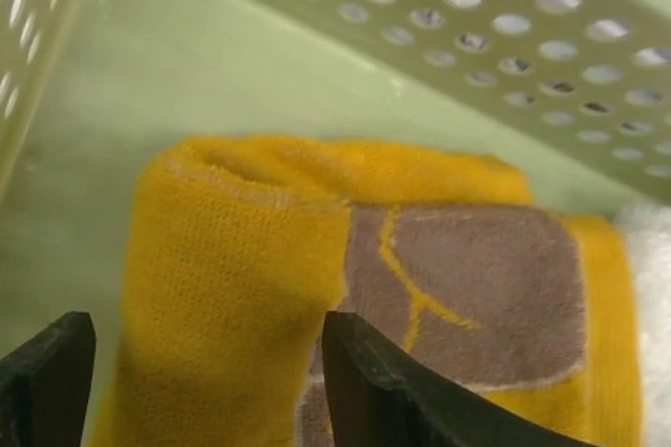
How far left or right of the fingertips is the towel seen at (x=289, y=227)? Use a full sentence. Seen from the wrist camera, the towel seen at (x=289, y=227) is offset from the fingertips by 1.9 cm right.
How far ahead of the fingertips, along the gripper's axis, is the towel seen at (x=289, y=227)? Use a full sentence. Along where the gripper points, the separation between its tips and the towel seen at (x=289, y=227) is 2.0 cm.
